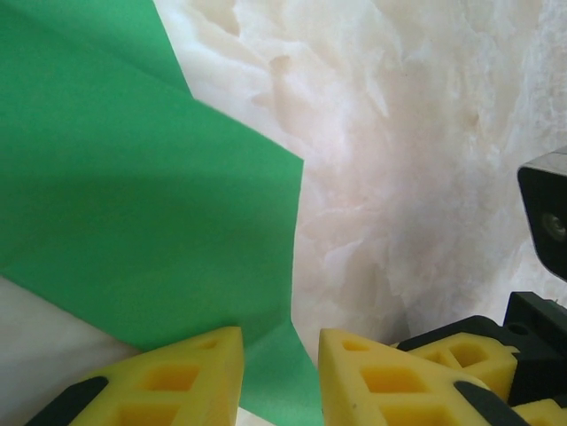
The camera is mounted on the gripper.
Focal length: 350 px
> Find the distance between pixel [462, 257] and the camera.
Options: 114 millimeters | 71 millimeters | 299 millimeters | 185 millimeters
185 millimeters
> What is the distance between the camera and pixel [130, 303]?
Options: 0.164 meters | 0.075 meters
0.075 meters
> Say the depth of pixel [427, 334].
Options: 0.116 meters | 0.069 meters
0.116 meters
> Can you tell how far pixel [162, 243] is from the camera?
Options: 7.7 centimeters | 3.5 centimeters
7.7 centimeters
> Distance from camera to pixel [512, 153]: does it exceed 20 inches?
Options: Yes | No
No
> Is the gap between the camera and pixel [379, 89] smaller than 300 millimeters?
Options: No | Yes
Yes
